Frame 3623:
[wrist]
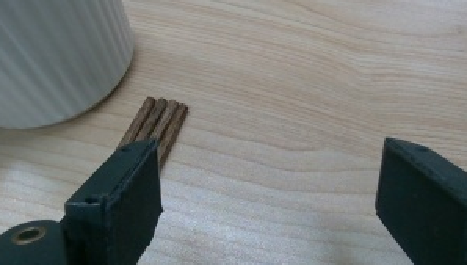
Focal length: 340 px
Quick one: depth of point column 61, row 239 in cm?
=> 6 cm
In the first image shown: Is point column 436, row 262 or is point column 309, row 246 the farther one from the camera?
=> Point column 309, row 246
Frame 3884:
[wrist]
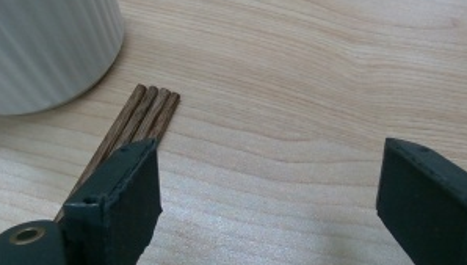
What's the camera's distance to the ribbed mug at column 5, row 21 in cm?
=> 11 cm
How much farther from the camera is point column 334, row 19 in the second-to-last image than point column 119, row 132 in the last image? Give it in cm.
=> 5 cm
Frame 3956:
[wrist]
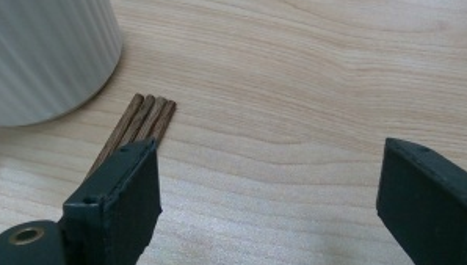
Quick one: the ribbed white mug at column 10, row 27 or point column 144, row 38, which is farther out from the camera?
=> Point column 144, row 38
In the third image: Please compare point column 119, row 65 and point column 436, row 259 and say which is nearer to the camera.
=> Point column 436, row 259
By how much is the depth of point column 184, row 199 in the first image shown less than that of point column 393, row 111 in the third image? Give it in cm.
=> 2 cm
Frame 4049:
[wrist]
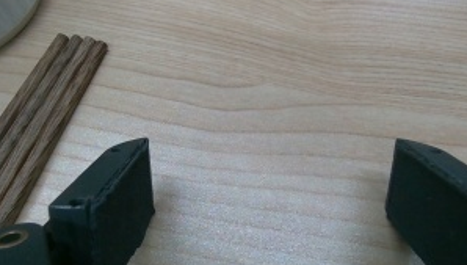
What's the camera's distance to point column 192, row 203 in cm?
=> 10 cm
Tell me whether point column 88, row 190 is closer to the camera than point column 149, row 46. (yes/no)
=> Yes
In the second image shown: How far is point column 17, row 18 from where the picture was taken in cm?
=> 11 cm
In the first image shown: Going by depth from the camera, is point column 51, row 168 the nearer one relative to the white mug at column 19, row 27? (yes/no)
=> No
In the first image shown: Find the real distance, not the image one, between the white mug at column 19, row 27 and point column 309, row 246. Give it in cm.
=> 12 cm
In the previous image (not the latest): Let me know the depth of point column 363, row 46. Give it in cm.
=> 18 cm
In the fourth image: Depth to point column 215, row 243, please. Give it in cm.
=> 10 cm
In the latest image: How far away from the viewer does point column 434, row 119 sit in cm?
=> 12 cm
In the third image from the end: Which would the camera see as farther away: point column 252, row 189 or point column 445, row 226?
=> Point column 252, row 189
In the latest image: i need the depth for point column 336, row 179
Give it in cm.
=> 11 cm
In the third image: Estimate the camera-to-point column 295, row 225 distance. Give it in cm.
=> 13 cm
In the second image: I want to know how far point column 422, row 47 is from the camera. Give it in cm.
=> 17 cm
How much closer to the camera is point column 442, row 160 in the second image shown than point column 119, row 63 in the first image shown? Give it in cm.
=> 8 cm
